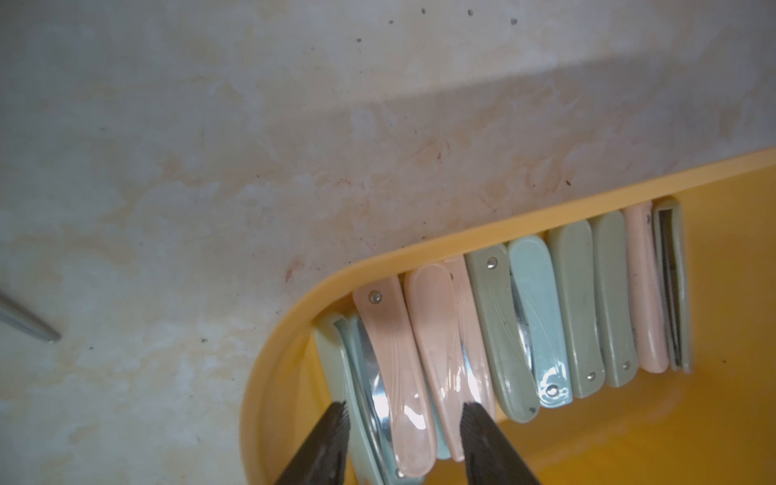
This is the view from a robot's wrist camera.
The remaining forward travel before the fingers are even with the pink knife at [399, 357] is 2.2 cm.
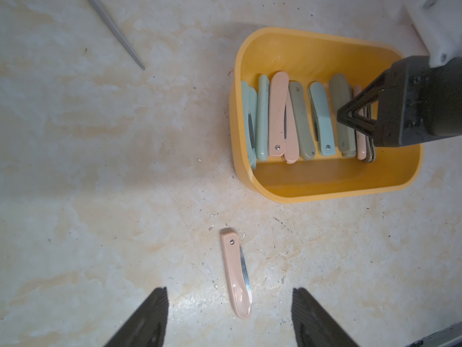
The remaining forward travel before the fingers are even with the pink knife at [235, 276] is 9.3 cm.
